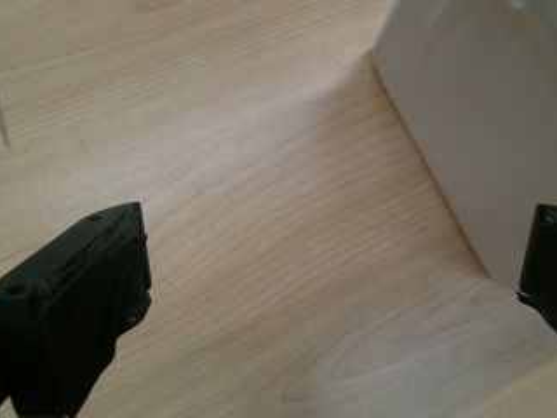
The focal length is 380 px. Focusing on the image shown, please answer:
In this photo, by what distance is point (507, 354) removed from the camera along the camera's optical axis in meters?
0.202

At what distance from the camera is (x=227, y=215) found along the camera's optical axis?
0.660ft

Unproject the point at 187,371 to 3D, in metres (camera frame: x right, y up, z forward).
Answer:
(-0.047, -0.084, 0.197)

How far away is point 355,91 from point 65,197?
164mm

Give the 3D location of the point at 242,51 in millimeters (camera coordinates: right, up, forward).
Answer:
(-19, 86, 205)

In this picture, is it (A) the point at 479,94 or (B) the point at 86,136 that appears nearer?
(A) the point at 479,94

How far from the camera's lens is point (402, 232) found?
0.204 m

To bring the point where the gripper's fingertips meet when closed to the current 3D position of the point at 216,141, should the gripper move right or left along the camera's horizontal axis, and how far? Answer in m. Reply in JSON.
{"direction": "left", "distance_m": 0.048}

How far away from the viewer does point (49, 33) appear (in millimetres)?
202

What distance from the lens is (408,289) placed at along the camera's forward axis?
0.664ft

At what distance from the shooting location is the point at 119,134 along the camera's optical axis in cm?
20.1

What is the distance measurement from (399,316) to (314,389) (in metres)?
0.060

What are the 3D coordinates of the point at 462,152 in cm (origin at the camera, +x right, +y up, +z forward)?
(8.5, 2.6, 17.0)

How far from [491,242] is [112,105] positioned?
0.209 m

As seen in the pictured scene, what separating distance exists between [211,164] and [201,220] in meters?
0.030

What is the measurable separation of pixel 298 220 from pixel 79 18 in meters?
0.159

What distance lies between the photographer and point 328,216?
20.3 centimetres

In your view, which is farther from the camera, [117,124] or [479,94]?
[117,124]

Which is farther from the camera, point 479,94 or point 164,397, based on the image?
point 164,397

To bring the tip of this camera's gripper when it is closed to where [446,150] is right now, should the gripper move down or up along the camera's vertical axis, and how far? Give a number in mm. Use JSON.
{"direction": "up", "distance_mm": 35}

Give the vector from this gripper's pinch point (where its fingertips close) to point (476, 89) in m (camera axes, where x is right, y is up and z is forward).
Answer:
(0.062, 0.053, 0.032)

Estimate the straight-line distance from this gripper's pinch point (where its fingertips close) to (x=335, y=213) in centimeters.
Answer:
9.3

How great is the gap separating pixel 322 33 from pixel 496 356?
0.664 ft

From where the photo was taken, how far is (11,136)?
19.9 centimetres

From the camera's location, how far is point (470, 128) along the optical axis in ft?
0.514
